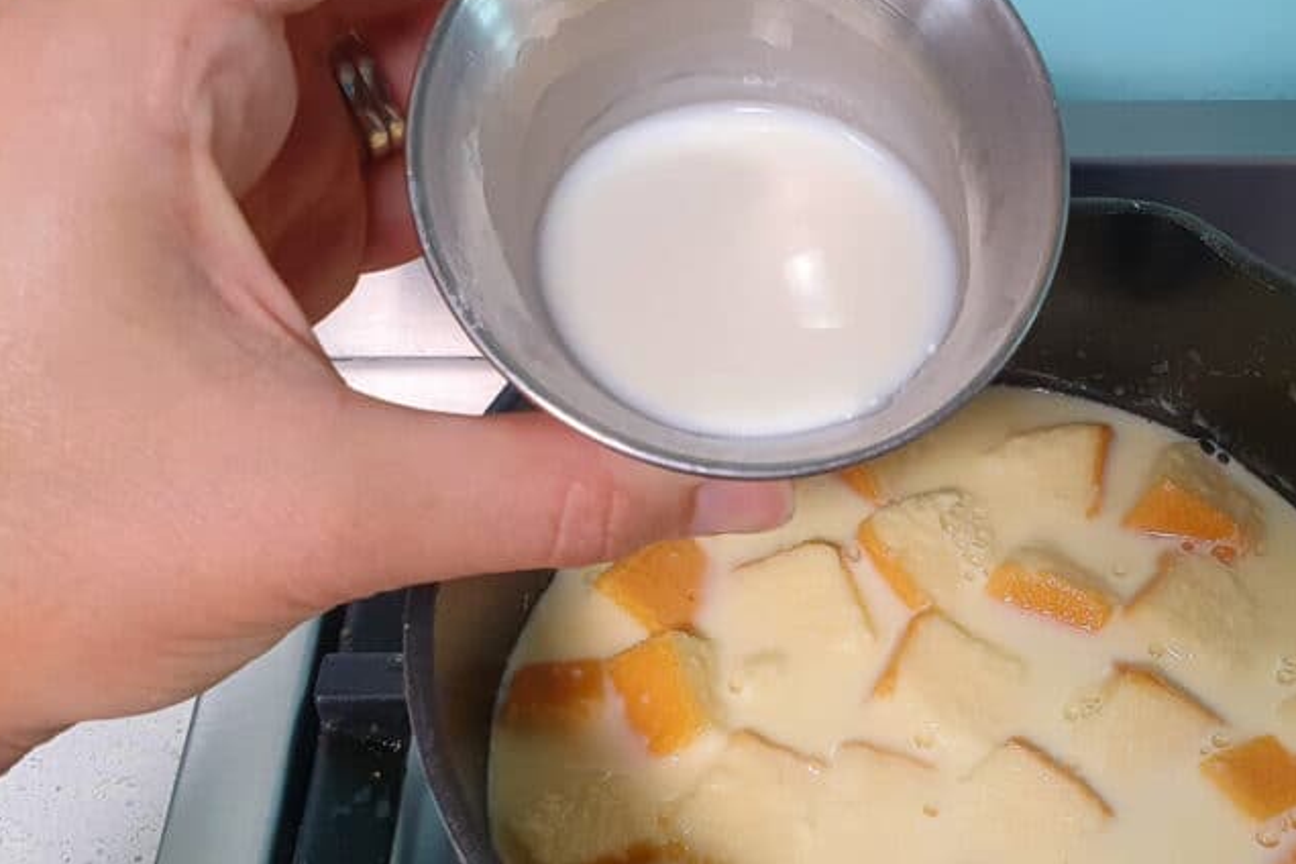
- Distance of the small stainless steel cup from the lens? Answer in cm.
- ~38.0 cm
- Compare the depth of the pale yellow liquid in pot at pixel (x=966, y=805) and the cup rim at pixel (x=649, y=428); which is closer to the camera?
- The cup rim
